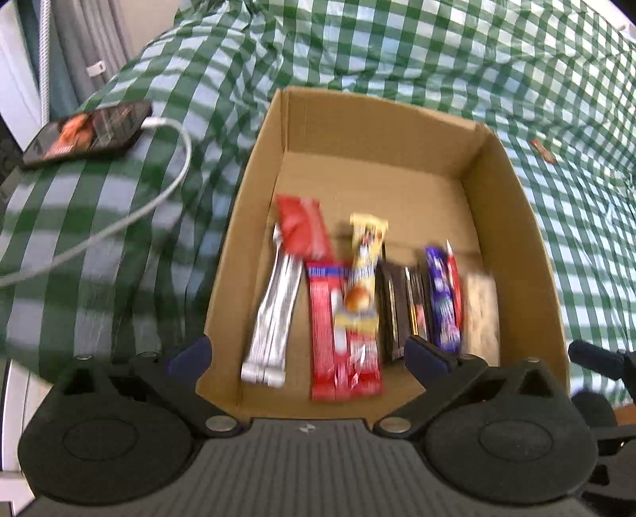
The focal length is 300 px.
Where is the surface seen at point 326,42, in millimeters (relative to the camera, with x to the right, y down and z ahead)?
(33, -432, 453)

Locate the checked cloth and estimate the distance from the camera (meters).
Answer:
[457,52], 0.427 meters

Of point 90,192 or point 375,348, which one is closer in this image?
point 90,192

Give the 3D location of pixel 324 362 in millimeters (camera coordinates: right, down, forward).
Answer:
(13, 85, 250)

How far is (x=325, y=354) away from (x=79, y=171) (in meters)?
0.276

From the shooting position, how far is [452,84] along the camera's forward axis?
48.3 cm

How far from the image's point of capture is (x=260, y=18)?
408mm

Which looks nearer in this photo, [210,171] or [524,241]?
[524,241]

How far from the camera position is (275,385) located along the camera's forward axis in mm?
244

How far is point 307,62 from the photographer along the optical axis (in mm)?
475

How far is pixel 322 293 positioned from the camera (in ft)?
0.923

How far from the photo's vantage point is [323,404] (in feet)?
0.793

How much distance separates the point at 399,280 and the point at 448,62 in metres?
0.500

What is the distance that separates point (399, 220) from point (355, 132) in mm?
125

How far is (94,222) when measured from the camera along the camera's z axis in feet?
0.601

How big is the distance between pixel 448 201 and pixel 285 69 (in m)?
0.371

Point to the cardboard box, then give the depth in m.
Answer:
(513, 207), 0.264 m

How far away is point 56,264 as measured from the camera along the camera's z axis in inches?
6.21

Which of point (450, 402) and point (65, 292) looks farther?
point (65, 292)

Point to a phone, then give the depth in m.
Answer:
(88, 133), 0.200 m
